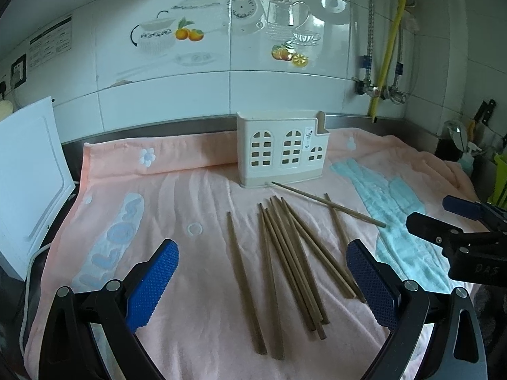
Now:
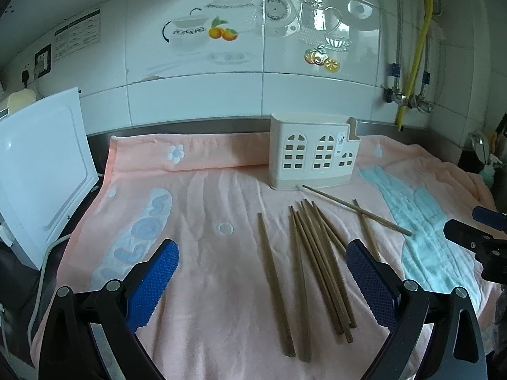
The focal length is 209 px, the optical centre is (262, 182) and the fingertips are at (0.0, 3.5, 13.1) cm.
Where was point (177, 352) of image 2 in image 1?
[154, 352]
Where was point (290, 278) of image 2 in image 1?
[259, 276]
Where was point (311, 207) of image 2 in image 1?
[281, 203]
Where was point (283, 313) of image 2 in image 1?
[253, 311]
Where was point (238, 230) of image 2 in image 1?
[208, 230]
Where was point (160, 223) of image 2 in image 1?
[133, 228]
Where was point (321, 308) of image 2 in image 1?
[291, 305]
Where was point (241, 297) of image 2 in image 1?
[211, 297]
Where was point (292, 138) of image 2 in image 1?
[258, 135]
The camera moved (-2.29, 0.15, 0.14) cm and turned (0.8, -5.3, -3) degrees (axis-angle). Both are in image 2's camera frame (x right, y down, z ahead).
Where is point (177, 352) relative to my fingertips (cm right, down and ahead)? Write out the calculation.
In image 1: (154, 352)
Lens distortion: too large to triangulate
Depth by eye ≈ 14.9 cm
Right of the camera ≈ -8.8 cm
Down from the camera ≈ 17.7 cm
From the fingertips = (right, down, depth) − fingertips = (-8.8, 17.7, 14.9) − (0.0, 3.5, 13.1) = (-8.8, 14.2, 1.8) cm
Is that point where the fingertips would close? no
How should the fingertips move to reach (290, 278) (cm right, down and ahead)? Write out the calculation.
In image 1: (259, 276)
Lens distortion: too large to triangulate
Depth by eye ≈ 24.5 cm
Right of the camera ≈ 3.6 cm
Down from the camera ≈ 12.2 cm
From the fingertips = (right, down, depth) − fingertips = (3.6, 12.2, 24.5) − (0.0, 3.5, 13.1) = (3.6, 8.7, 11.4) cm
Is that point where the fingertips would close? no
